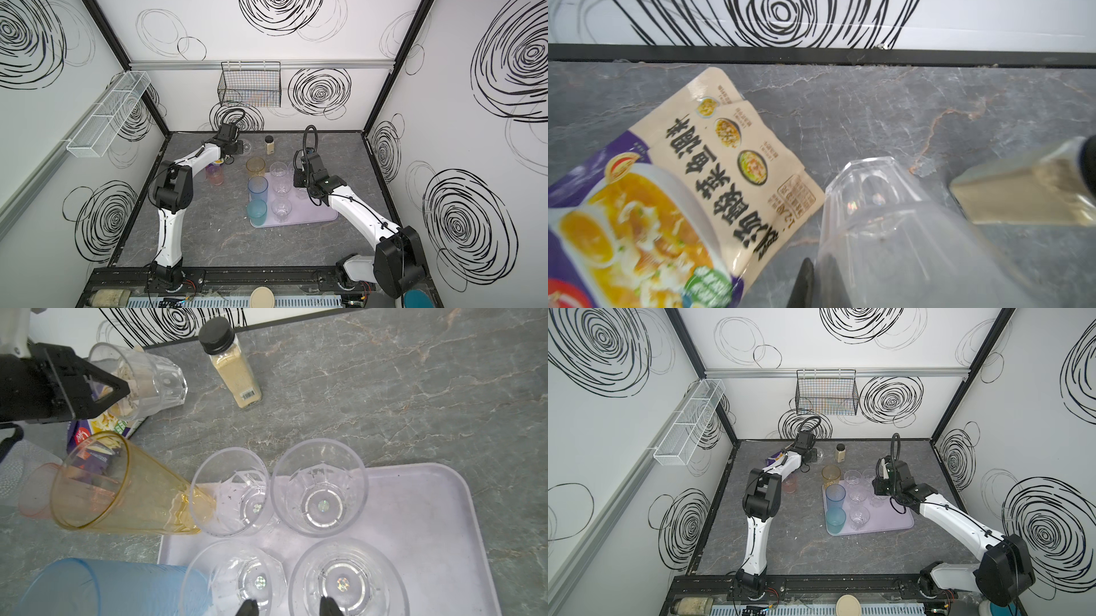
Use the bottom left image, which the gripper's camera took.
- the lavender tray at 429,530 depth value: 0.225 m
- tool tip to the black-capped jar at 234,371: 0.279 m
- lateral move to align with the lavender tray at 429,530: 0.158 m to the right
